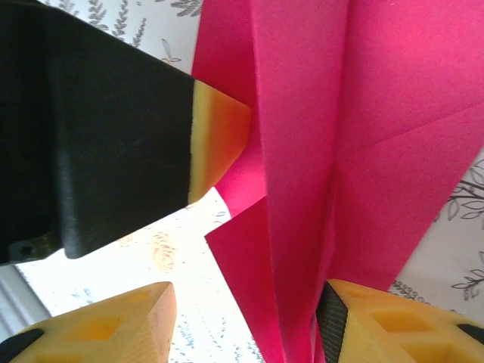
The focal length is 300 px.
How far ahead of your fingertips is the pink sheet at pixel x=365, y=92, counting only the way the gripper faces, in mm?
Roughly 32 millimeters.
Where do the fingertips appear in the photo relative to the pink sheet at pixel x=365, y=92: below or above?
Below.
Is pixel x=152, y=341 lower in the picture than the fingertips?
Yes.
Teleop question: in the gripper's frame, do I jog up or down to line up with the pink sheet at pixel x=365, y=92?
Up.
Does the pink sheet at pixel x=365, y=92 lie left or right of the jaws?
Right.
